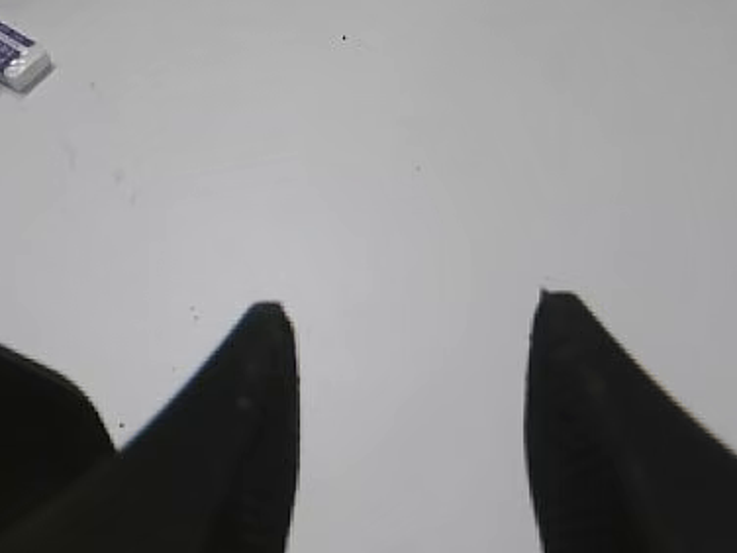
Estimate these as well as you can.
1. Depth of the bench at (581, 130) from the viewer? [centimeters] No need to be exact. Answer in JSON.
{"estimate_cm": 41}
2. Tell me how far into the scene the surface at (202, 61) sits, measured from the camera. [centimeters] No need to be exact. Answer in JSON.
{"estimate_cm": 42}
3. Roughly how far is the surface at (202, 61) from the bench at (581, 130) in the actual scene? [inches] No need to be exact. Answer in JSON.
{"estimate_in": 7}
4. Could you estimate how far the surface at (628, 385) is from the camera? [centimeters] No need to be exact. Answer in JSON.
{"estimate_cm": 10}
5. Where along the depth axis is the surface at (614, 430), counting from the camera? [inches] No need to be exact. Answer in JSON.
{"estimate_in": 3}
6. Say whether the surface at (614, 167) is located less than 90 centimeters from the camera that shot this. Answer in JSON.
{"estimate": true}
